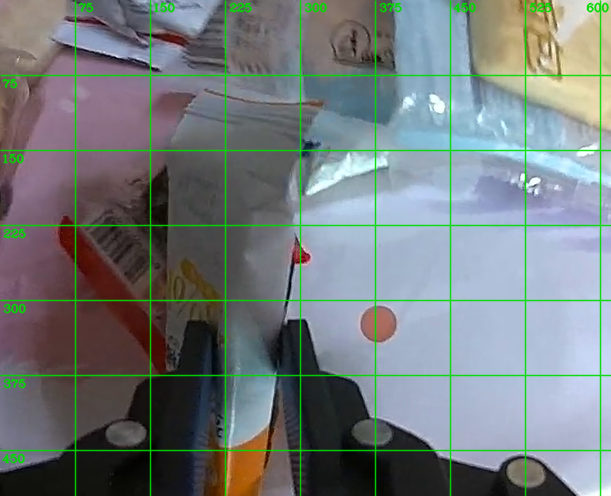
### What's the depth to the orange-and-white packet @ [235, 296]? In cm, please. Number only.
11.1

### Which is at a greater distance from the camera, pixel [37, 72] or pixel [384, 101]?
pixel [37, 72]

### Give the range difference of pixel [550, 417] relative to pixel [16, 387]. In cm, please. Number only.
-4.0

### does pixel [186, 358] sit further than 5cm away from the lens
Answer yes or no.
Yes.

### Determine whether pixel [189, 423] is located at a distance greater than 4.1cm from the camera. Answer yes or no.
Yes.

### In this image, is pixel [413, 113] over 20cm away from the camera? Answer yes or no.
No.

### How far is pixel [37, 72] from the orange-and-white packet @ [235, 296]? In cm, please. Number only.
18.3

